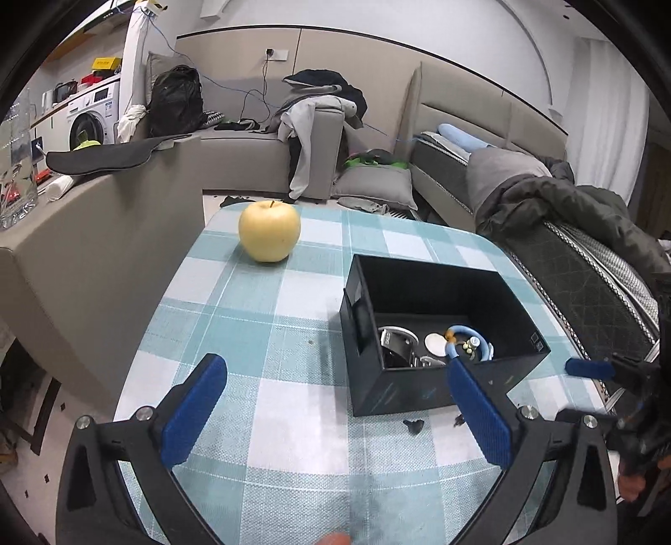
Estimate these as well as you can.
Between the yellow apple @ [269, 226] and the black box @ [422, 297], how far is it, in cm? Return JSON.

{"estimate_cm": 18}

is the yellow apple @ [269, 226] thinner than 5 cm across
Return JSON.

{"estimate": false}

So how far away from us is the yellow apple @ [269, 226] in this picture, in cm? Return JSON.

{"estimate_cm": 27}

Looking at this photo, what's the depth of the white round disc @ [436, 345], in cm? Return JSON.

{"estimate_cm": 25}

